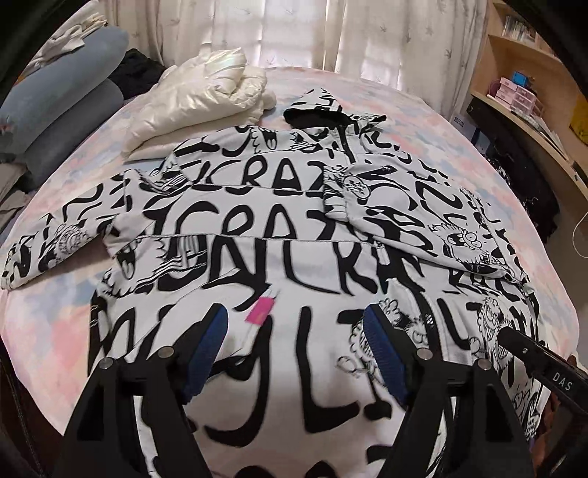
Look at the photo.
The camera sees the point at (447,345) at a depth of 6.5 inches.
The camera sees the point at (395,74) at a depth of 39.7 inches.
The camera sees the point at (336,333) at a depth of 7.3 inches.
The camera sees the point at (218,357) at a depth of 5.5 inches.
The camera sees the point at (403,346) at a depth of 3.0 inches.
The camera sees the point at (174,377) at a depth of 2.4 inches.
